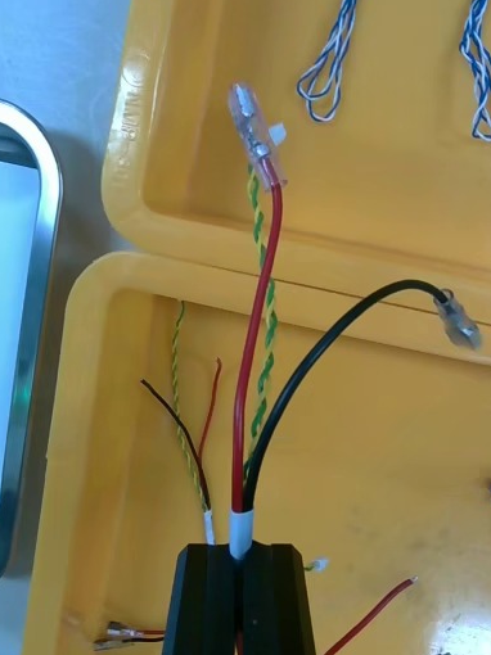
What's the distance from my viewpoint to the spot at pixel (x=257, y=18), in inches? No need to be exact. 9 in
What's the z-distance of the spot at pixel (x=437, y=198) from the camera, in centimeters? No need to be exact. 24 cm
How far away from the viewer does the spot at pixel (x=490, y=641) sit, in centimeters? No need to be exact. 28 cm
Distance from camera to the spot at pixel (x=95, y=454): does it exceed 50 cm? No
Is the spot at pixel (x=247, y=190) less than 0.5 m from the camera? Yes
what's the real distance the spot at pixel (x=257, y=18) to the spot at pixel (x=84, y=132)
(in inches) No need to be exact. 4 in
